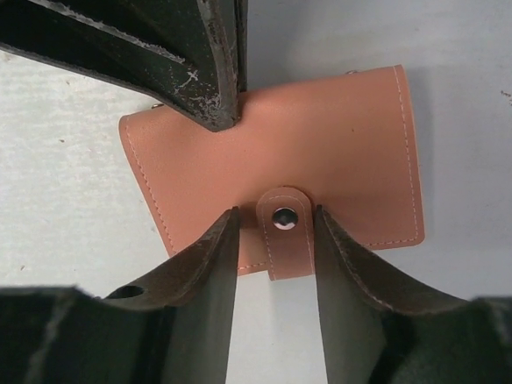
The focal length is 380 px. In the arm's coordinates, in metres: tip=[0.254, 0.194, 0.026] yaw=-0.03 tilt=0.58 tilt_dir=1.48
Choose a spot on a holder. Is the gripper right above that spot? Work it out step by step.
Holder: pixel (300, 147)
Spot straight below the gripper: (276, 216)
Gap right in the image: about 0.008 m
Gap up in the image: about 0.028 m
Image right, in the arm's axes = (cos(yaw), sin(yaw)) = (cos(-0.03), sin(-0.03)) = (1.000, -0.030)
Image up, in the arm's axes = (-sin(yaw), cos(yaw)) = (0.030, 1.000)
Move = gap right * image right + gap up * image up = 0.008 * (1.000, -0.030) + 0.028 * (0.030, 1.000) = (0.009, 0.028) m
New position = tip + move = (0.254, 0.194) + (0.009, 0.028) = (0.263, 0.222) m
Length of the move = sqrt(0.009^2 + 0.028^2) = 0.029 m
Lined up (within 0.02 m)? 0.029 >= 0.02, so no
